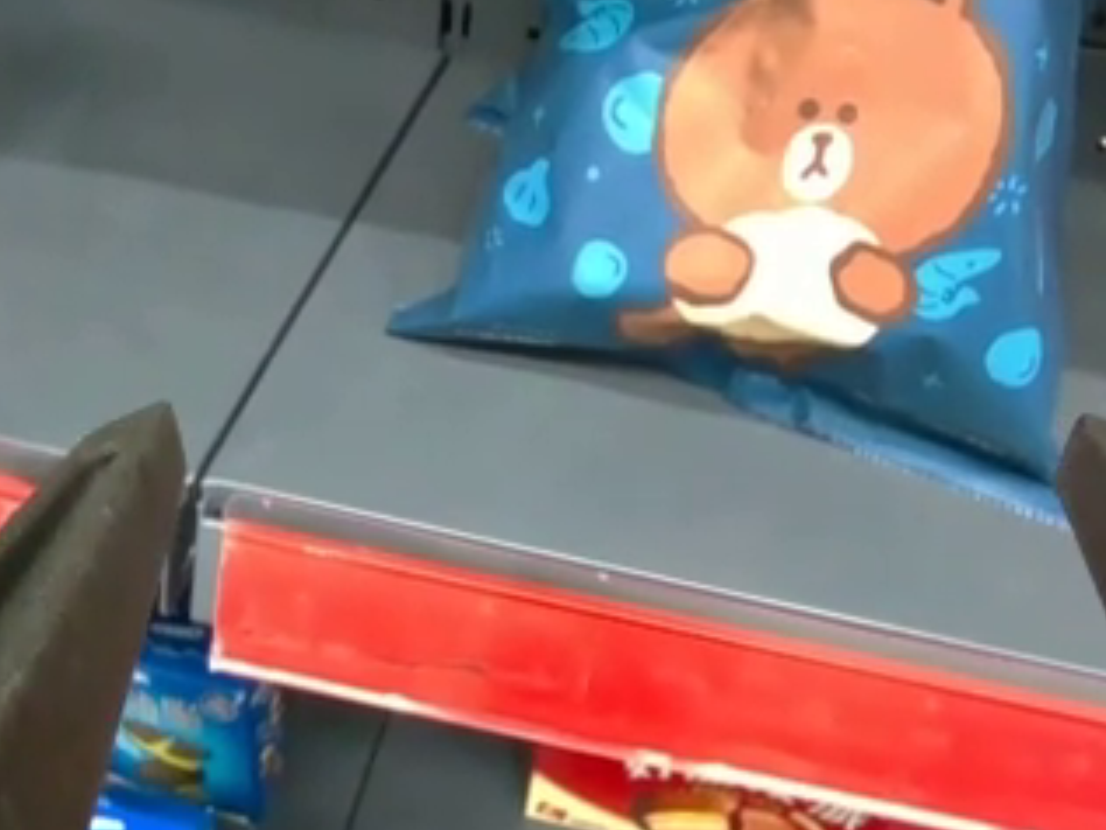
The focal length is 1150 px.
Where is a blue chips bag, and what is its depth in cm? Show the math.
Position in the image: (768, 222)
Edge pixels: (516, 103), (1060, 179)
Size in pixels = √((1060 − 516)² + (179 − 103)²) = 549 px
Real size ≈ 14.6 cm
Distance from the camera = focal length × real size / size in pixels = 1150 × 14.6 / 549 = 30.6 cm
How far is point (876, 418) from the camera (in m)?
0.341
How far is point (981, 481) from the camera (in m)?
0.334
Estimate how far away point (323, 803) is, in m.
0.692
